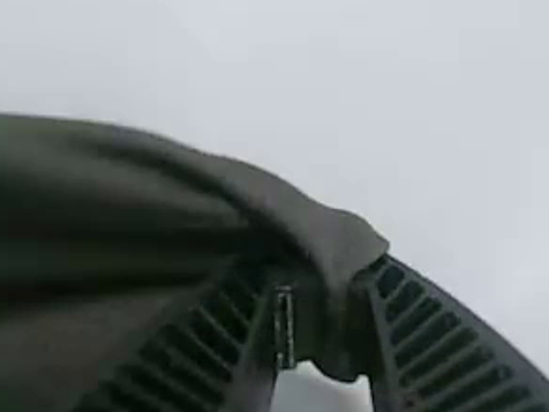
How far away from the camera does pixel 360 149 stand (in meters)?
0.606

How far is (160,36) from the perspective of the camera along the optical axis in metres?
0.545

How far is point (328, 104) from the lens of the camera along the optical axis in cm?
58.0

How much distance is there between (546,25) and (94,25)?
11.44 inches

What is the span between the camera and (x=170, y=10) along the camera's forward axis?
534mm

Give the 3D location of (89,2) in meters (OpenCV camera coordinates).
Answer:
(-0.113, -0.125, 0.532)

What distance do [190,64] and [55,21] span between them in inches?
3.37

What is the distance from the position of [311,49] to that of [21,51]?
0.595 feet

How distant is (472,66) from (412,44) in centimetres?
4.7

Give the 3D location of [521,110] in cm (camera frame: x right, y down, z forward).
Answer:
(17.5, -6.7, 58.3)

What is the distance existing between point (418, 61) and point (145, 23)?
17.8cm

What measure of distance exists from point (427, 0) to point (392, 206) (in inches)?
6.95

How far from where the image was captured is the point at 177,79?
22.34 inches

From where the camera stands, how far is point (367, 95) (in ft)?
1.883

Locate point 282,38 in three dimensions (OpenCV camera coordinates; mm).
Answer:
(5, -108, 545)

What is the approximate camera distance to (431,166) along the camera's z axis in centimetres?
61.8

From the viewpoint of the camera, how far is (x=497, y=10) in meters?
0.529

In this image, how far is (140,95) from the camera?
0.574 metres
